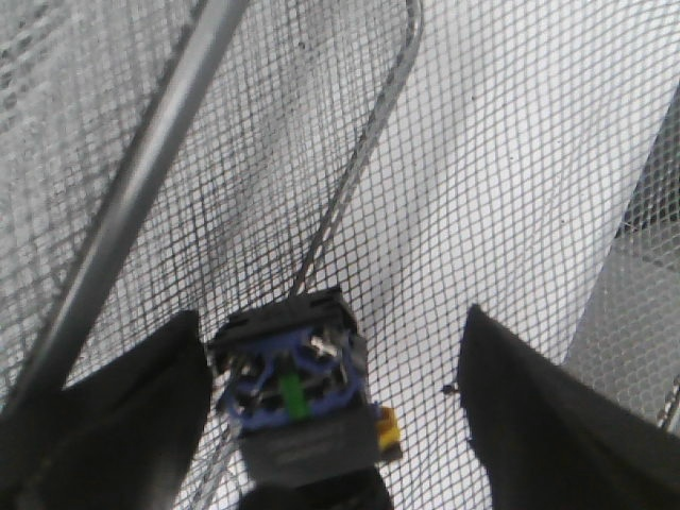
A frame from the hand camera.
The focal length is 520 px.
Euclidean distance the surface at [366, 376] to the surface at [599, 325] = 16.9 cm
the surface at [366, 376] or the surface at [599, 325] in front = the surface at [366, 376]
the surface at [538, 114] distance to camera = 24.9 cm
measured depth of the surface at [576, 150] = 25.0 cm
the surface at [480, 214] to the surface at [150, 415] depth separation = 16.1 cm
